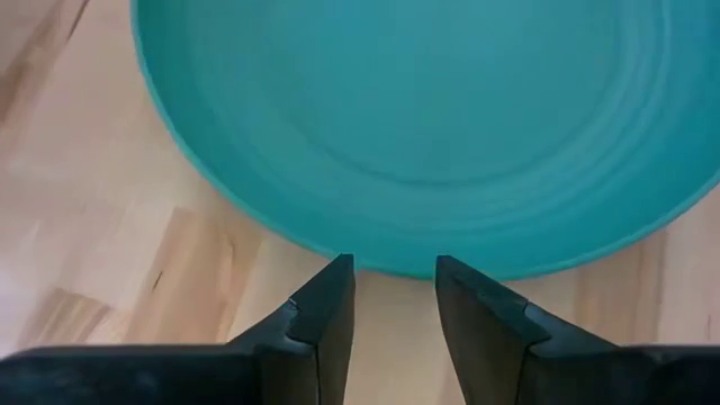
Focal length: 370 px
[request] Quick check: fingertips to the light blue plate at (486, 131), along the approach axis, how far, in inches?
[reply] roughly 2.4 in
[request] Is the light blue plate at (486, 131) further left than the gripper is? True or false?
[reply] false
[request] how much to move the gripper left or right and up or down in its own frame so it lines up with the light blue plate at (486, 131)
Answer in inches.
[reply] right: 1.7 in; up: 1.3 in
